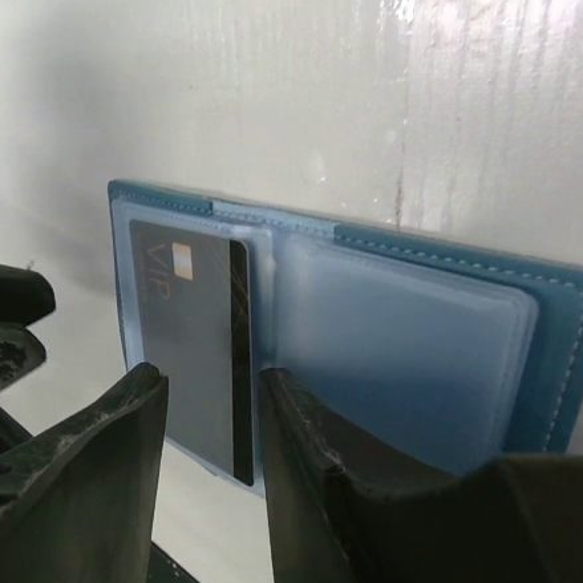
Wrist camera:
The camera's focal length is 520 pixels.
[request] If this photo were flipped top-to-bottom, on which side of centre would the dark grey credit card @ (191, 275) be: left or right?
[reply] Left
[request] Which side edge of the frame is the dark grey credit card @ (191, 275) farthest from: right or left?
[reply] Right
